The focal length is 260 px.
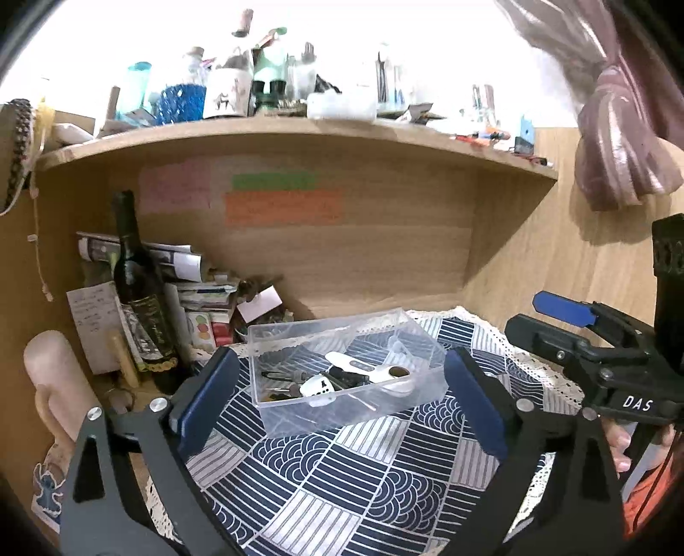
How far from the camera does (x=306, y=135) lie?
0.227m

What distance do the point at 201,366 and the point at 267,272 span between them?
0.679 ft

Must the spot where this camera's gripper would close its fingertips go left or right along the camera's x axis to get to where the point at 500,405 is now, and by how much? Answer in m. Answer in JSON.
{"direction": "right", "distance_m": 0.052}

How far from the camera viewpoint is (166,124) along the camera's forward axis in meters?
0.197

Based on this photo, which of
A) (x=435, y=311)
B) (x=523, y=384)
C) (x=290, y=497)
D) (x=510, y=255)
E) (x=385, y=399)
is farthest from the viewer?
(x=435, y=311)

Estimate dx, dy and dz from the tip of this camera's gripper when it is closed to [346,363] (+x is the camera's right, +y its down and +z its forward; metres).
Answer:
(0.007, 0.097, 0.254)

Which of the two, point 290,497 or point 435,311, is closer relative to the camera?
point 290,497

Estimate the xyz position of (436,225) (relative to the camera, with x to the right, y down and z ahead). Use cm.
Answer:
(19.9, -10.8, 52.3)

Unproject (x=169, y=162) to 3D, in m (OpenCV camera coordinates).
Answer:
(-0.296, -0.196, 0.349)

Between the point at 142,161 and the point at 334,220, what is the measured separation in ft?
1.170

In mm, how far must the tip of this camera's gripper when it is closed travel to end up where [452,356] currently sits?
55

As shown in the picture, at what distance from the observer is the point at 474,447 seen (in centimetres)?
24.8

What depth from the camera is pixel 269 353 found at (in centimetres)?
40.1

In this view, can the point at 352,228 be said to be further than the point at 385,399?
Yes

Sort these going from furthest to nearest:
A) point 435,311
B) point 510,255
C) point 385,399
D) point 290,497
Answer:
point 435,311
point 510,255
point 385,399
point 290,497

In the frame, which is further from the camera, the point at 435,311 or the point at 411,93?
the point at 435,311

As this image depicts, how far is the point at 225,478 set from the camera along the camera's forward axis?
0.649 feet

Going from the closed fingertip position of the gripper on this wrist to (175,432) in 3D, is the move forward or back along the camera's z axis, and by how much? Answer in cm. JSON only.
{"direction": "back", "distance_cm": 7.3}

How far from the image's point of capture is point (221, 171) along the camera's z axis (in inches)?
15.19

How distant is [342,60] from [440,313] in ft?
1.788

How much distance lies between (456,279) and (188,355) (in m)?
0.580

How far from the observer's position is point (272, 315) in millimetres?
442

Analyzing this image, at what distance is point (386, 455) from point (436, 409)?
106 mm

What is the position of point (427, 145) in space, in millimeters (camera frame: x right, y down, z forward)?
(90, -139, 243)

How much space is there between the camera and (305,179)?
430 millimetres

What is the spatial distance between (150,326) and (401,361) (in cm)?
38.5

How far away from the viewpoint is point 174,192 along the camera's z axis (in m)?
0.374
